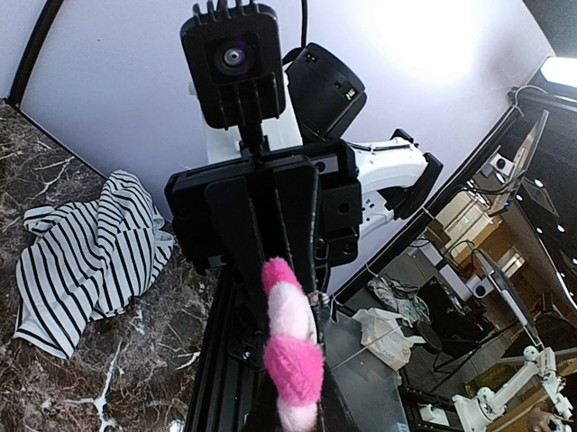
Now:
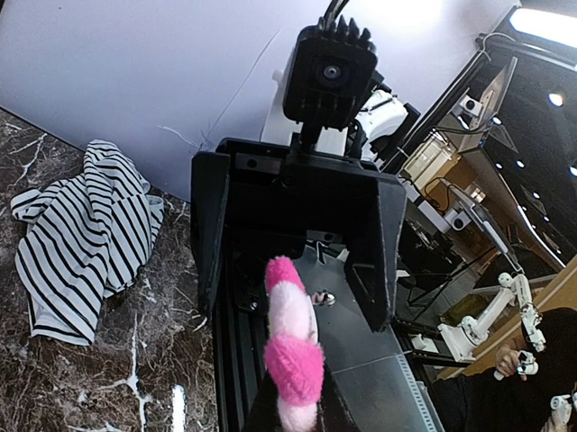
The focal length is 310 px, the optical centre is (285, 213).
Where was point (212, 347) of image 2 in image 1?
[191, 388]
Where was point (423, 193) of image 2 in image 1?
[446, 257]
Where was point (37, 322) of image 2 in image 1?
[21, 326]
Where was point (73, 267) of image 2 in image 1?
[68, 285]
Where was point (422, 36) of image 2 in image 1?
[451, 90]
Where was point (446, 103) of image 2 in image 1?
[476, 161]
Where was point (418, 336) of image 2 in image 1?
[428, 406]
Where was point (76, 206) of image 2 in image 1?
[83, 229]
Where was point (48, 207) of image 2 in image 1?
[55, 224]
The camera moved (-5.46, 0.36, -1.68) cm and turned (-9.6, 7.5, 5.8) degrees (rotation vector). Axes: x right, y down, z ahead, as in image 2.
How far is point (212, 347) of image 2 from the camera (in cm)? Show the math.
In image 1: (191, 388)
Lens distortion: too large to triangulate
Depth ≈ 41.0 cm
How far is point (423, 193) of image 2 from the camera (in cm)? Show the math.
In image 1: (446, 257)
Lens distortion: too large to triangulate
Depth ≈ 75.2 cm
